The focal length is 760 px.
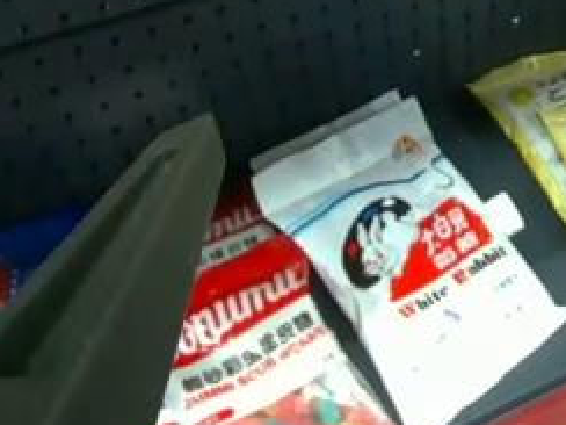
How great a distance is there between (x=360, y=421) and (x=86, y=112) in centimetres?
28.6

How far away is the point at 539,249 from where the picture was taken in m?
0.533

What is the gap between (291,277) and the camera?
0.499 metres

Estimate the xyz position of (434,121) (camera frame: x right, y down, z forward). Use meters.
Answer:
(0.127, -0.076, 0.630)

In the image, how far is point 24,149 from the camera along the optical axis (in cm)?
57.7

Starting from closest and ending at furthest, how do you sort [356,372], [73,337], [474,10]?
1. [73,337]
2. [356,372]
3. [474,10]

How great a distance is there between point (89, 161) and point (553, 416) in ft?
1.233

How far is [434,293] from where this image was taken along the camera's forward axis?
49.1 centimetres

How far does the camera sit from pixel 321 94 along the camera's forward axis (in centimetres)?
61.6

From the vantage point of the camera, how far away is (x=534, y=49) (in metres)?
0.649

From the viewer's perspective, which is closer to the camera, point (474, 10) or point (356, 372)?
point (356, 372)

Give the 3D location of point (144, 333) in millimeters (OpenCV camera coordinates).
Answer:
(-17, 15, 104)

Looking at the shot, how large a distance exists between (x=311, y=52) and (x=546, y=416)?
1.037ft

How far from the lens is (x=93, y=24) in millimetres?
530

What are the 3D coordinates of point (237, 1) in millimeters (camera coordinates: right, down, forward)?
(-30, -147, 544)

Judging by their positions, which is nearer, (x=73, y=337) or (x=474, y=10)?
(x=73, y=337)

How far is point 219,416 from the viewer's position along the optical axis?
0.472 m

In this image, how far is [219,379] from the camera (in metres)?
0.483

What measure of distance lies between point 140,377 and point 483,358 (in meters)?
0.410

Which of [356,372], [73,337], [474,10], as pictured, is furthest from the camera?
[474,10]

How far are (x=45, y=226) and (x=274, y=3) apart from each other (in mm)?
230

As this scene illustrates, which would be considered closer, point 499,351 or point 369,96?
point 499,351

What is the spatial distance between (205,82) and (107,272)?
492 millimetres
